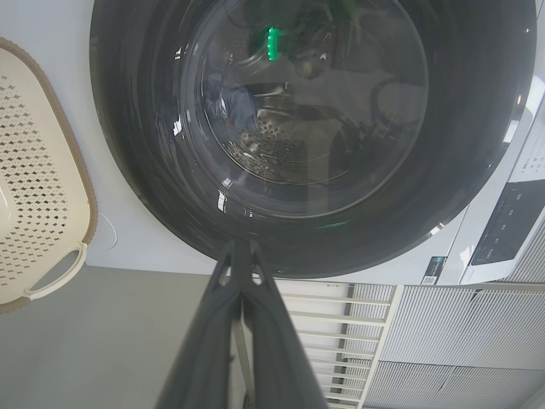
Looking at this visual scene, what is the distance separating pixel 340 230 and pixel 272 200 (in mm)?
106

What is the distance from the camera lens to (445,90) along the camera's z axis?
299mm

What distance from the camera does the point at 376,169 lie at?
0.37 metres

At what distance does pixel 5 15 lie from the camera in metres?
0.30

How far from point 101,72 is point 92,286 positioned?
46.7cm

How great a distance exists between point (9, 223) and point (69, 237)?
11.3cm

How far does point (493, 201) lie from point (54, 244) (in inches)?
24.21

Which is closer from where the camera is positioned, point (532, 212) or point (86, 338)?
point (532, 212)

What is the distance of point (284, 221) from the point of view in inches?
15.86

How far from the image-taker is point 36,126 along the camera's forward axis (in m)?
0.36

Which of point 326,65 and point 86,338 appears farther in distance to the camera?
point 86,338

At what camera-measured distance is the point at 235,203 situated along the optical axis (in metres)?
0.40

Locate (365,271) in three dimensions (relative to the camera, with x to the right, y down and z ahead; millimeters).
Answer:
(149, 108, 465)

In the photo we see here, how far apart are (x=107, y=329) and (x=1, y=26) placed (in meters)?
0.60

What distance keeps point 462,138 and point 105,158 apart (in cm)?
46.3

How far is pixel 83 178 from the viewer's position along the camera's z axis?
40.4cm

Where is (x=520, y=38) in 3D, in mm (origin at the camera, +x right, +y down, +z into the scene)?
(220, -147, 247)

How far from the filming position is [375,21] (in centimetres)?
29.1

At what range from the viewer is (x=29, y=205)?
41.2cm

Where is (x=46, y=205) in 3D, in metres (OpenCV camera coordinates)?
(-0.363, 0.003, 0.413)
